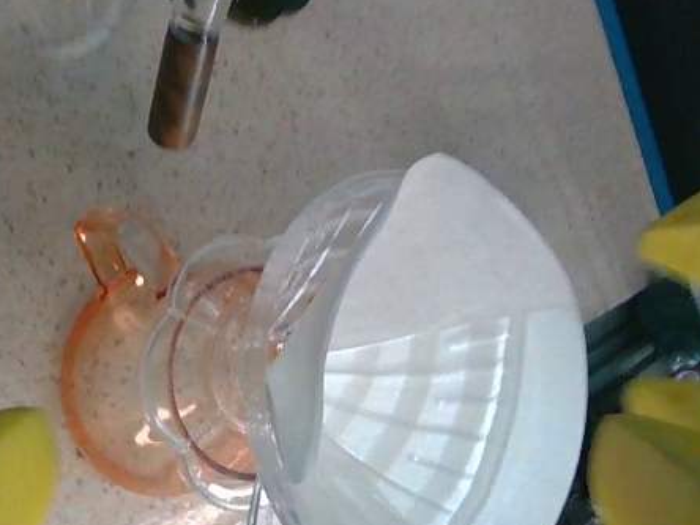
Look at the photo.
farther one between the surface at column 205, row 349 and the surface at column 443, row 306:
The surface at column 205, row 349.
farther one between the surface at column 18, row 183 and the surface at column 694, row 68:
The surface at column 694, row 68.
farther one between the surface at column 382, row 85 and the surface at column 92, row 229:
The surface at column 382, row 85.
